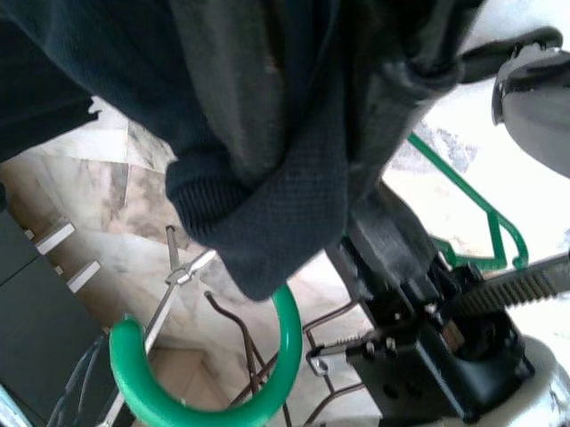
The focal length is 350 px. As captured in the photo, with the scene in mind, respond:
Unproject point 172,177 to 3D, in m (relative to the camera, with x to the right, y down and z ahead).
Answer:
(-0.027, -0.011, 0.087)

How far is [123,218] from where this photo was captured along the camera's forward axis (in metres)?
1.246

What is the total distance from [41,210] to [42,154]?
10.27 inches

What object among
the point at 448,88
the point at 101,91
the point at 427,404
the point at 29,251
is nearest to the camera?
the point at 448,88

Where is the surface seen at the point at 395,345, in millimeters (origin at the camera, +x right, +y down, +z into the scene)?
(45, 49, 141)

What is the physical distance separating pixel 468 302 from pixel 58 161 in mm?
1339

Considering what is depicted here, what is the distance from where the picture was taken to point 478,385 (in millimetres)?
131

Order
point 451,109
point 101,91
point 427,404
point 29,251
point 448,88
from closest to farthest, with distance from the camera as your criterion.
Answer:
point 448,88, point 101,91, point 427,404, point 451,109, point 29,251

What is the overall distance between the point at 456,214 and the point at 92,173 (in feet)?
3.688

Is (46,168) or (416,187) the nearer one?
(416,187)

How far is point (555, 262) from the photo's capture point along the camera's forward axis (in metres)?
0.130

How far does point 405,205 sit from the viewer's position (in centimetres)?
16.4

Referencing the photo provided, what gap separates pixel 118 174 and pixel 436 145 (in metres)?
0.949

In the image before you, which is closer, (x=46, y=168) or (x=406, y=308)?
(x=406, y=308)

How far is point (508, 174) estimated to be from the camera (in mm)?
844

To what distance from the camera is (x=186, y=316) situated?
1485 mm

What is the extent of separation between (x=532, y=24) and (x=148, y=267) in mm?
1336

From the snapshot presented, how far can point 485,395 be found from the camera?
5.09 inches

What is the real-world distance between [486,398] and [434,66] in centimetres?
11.9

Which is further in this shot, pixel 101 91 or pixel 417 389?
pixel 417 389

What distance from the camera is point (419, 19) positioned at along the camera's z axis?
75mm

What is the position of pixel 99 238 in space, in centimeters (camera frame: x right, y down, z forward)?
(-69.6, 6.4, 134.2)

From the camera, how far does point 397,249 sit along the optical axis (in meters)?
0.154
